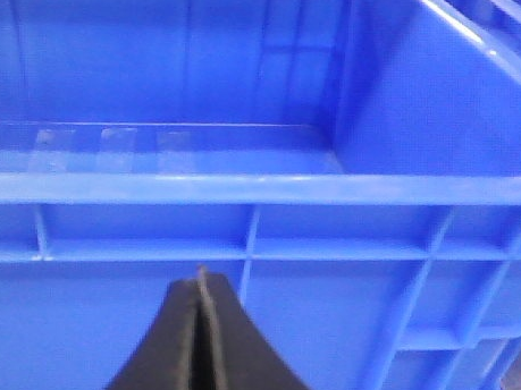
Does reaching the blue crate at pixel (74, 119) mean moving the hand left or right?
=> left
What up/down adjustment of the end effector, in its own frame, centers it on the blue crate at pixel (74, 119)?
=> 61 mm down
